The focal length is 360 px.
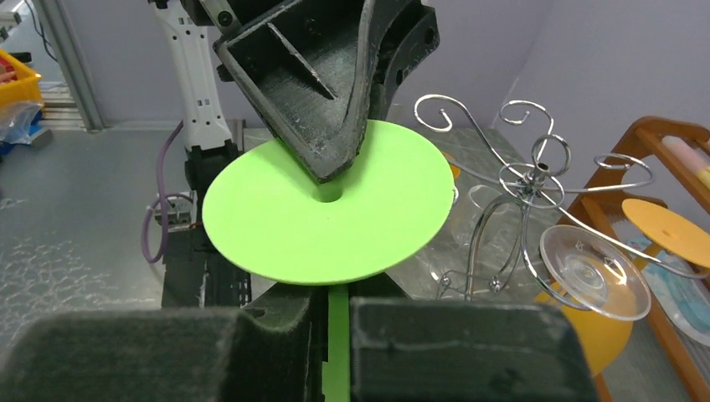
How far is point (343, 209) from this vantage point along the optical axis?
0.342ft

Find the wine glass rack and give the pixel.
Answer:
(533, 177)

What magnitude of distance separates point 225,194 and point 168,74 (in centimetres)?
77.2

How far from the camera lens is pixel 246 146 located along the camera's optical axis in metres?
0.80

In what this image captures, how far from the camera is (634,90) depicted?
0.69m

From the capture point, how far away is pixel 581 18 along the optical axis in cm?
79.0

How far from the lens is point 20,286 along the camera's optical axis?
0.49m

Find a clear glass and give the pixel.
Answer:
(590,268)

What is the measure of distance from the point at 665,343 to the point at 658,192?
0.34 m

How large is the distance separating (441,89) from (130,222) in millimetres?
764

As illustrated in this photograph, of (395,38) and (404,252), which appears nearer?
(404,252)

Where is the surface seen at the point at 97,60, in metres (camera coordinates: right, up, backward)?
(-0.509, 0.267, -0.693)

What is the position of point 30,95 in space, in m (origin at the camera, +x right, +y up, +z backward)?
(-0.678, 0.214, -0.736)

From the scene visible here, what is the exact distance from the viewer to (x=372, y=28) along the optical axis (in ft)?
0.47

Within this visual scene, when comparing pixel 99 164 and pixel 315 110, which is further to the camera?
pixel 99 164

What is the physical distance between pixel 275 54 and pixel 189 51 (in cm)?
39.9

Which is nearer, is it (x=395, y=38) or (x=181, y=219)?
(x=395, y=38)

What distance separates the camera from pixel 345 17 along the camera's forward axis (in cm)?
15.9

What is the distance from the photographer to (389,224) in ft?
0.32
